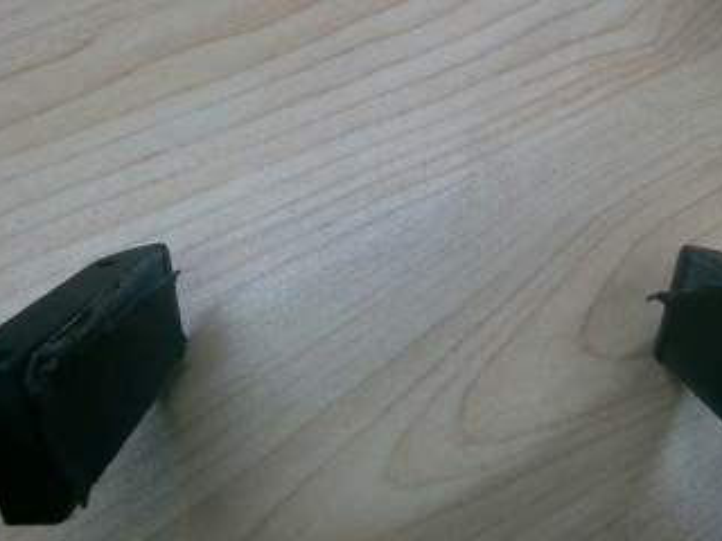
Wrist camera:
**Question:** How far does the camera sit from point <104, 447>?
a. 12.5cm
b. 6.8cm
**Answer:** b

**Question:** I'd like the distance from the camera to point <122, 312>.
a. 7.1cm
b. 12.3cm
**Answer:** a

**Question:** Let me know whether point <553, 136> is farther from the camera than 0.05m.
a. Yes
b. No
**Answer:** a

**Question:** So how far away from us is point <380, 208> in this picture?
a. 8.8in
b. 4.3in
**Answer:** b

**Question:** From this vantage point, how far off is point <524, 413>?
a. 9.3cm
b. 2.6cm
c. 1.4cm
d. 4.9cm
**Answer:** a

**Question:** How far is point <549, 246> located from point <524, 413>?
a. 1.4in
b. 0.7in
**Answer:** a

